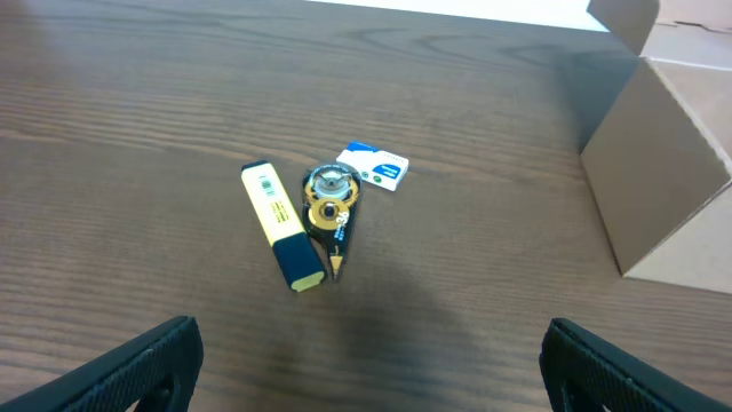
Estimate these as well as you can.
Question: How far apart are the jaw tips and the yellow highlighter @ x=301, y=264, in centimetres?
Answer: approx. 14.6 centimeters

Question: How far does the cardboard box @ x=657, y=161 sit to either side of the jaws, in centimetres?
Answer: right 19.0 centimeters

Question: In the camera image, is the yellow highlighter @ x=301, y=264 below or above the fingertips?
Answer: above

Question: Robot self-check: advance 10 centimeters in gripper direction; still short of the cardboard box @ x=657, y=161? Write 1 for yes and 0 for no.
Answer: 1

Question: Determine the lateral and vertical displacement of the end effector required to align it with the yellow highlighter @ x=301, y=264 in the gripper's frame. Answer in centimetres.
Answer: left 4.2 centimeters, then down 6.4 centimeters

